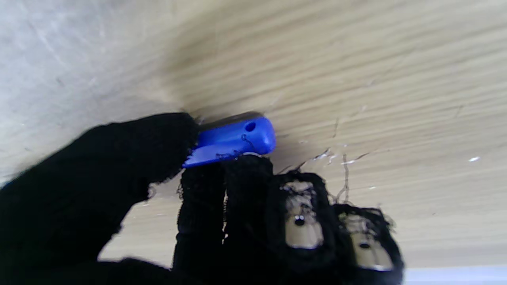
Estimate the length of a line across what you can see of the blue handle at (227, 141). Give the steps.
Physical span ≈ 1.5 cm
Opposite edges: (224, 125), (230, 158)
Apparent span = √((230 - 224)² + (158 - 125)²) = 34 px
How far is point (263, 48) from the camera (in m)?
0.063
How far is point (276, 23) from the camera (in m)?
0.057
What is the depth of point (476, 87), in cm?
7.1
